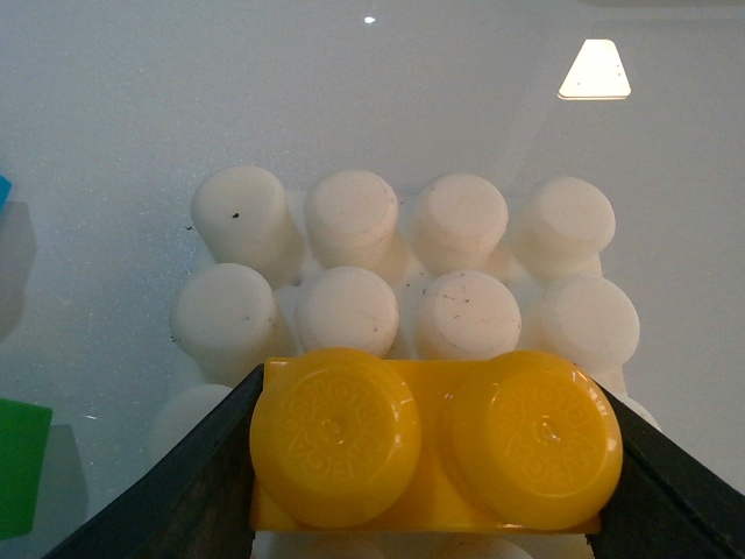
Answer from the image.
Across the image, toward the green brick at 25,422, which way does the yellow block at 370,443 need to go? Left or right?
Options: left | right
left
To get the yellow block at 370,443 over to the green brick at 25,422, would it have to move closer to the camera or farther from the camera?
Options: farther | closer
farther
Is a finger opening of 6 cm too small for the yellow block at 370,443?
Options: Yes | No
No
